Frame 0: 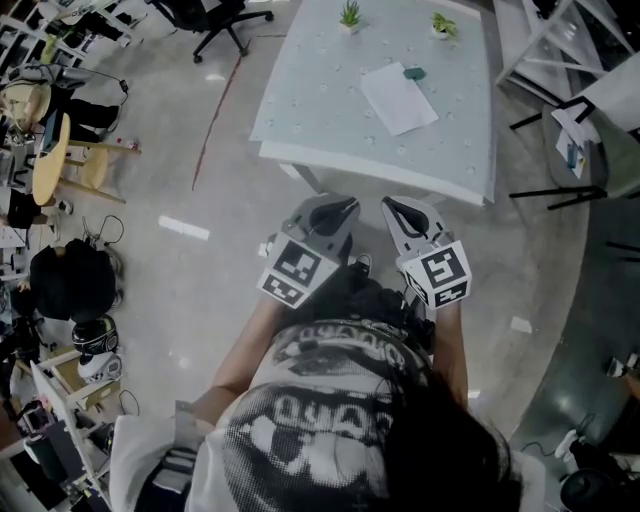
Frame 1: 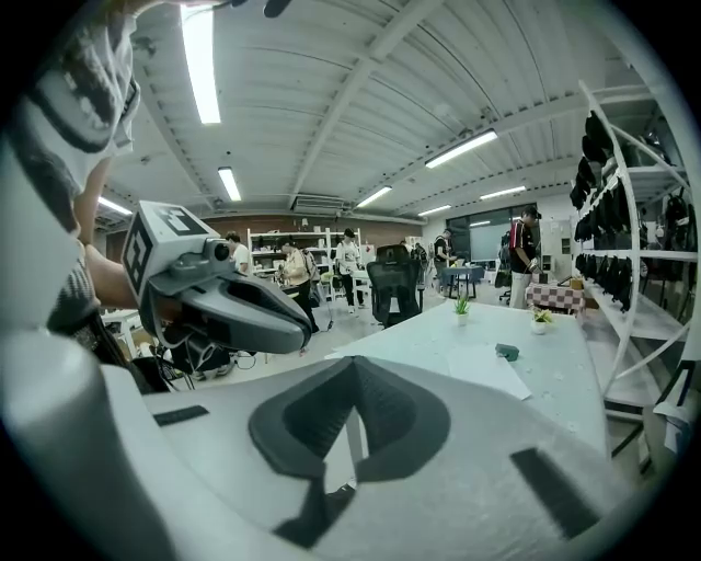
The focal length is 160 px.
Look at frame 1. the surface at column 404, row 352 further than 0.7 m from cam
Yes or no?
no
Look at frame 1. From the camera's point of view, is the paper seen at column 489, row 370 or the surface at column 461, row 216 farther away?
It would be the surface at column 461, row 216.
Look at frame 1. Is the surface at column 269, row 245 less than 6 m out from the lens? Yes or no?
yes
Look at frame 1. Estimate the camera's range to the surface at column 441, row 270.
About 3.38 m from the camera.
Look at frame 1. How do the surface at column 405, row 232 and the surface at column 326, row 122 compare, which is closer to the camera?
The closer one is the surface at column 326, row 122.
